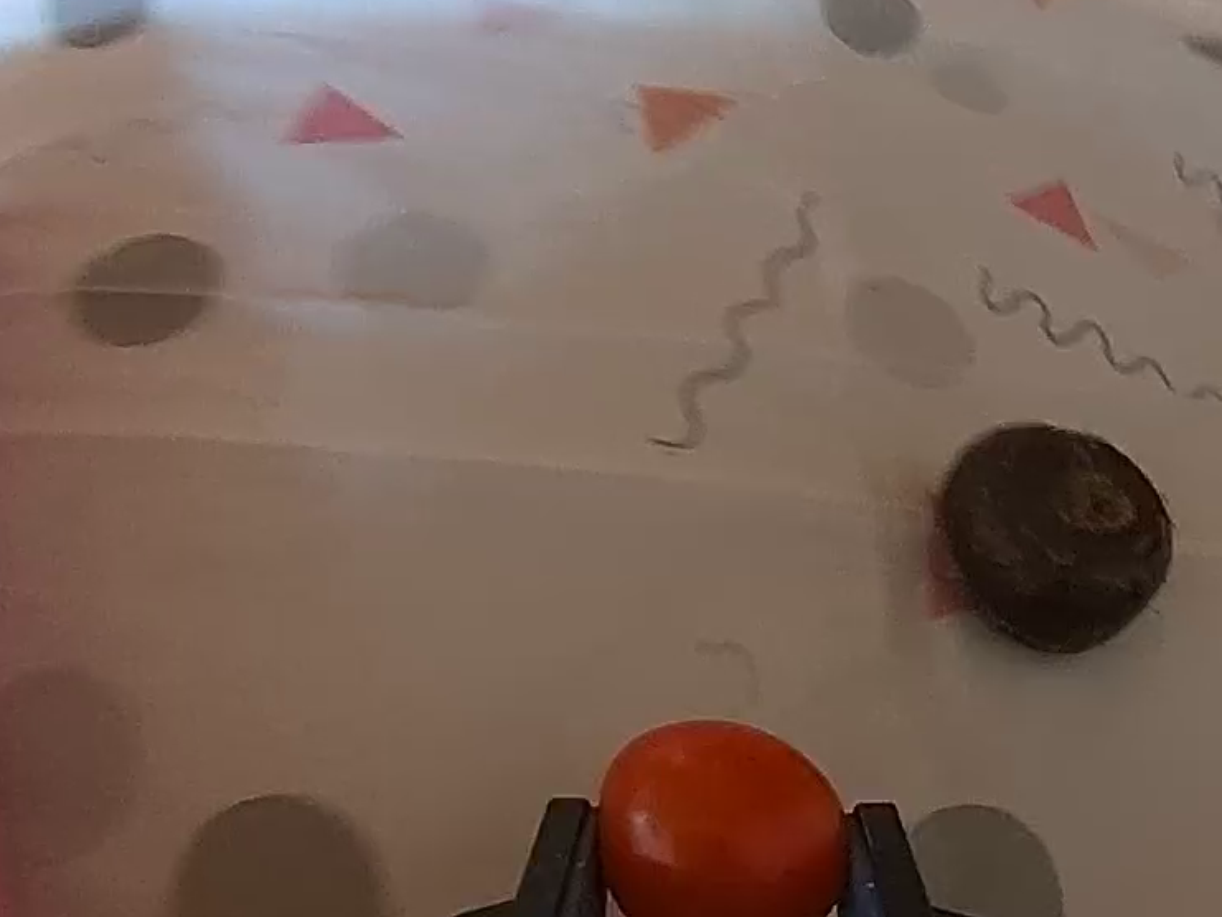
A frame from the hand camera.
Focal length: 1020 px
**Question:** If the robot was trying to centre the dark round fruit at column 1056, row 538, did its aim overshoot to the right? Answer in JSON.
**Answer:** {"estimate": "no"}

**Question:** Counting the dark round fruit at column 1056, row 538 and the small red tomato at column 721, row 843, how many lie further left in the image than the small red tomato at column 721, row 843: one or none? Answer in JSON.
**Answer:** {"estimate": "none"}

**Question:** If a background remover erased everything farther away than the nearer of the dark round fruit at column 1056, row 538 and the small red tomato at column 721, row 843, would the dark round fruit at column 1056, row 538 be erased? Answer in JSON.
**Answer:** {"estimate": "yes"}

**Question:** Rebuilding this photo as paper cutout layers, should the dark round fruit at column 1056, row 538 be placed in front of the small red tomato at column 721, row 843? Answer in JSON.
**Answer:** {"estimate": "no"}

